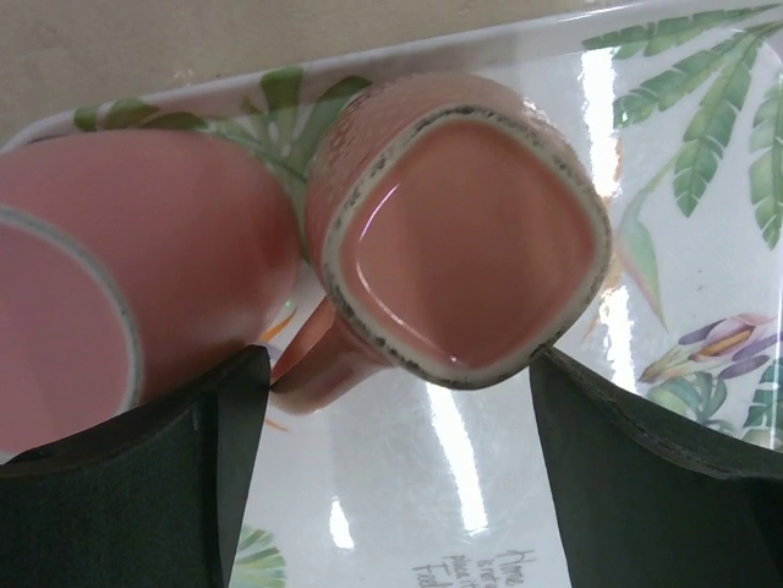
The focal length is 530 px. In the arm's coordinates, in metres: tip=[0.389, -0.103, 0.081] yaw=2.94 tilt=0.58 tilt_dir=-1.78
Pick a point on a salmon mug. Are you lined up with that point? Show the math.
Salmon mug: at (459, 245)
Going straight down, the gripper lands at: (401, 291)
Gap right in the image ≈ 0.011 m
Gap up in the image ≈ 0.041 m
Image right, in the arm's axes = (cos(yaw), sin(yaw)) = (cos(2.94), sin(2.94)) = (-0.980, 0.200)
Image up, in the arm's axes = (-sin(yaw), cos(yaw)) = (-0.200, -0.980)
Move = gap right × image right + gap up × image up = 0.011 × (-0.980, 0.200) + 0.041 × (-0.200, -0.980) = (-0.019, -0.038) m
New position = tip + move = (0.389, -0.103) + (-0.019, -0.038) = (0.370, -0.141) m
Distance to move = √((-0.019)² + (-0.038)²) = 0.042 m
Lined up (within 0.02 m)? 0.042 ≥ 0.02, so no
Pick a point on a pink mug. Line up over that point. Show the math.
Pink mug: at (88, 266)
Going straight down, the gripper lands at: (401, 291)
Gap right in the image ≈ -0.056 m
Gap up in the image ≈ 0.039 m
Image right, in the arm's axes = (cos(yaw), sin(yaw)) = (cos(2.94), sin(2.94)) = (-0.980, 0.200)
Image up, in the arm's axes = (-sin(yaw), cos(yaw)) = (-0.200, -0.980)
Move = gap right × image right + gap up × image up = -0.056 × (-0.980, 0.200) + 0.039 × (-0.200, -0.980) = (0.047, -0.049) m
New position = tip + move = (0.389, -0.103) + (0.047, -0.049) = (0.436, -0.152) m
Distance to move = √(0.047² + (-0.049)²) = 0.068 m
Already lined up (within 0.02 m)? 0.068 ≥ 0.02, so no
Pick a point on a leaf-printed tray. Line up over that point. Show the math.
Leaf-printed tray: at (696, 92)
Going straight down, the gripper lands at: (401, 291)
Gap right in the image ≈ 0.107 m
Gap up in the image ≈ 0.074 m
Image right, in the arm's axes = (cos(yaw), sin(yaw)) = (cos(2.94), sin(2.94)) = (-0.980, 0.200)
Image up, in the arm's axes = (-sin(yaw), cos(yaw)) = (-0.200, -0.980)
Move = gap right × image right + gap up × image up = 0.107 × (-0.980, 0.200) + 0.074 × (-0.200, -0.980) = (-0.120, -0.051) m
New position = tip + move = (0.389, -0.103) + (-0.120, -0.051) = (0.269, -0.154) m
Distance to move = √((-0.120)² + (-0.051)²) = 0.130 m
Already lined up (within 0.02 m)? 0.130 ≥ 0.02, so no
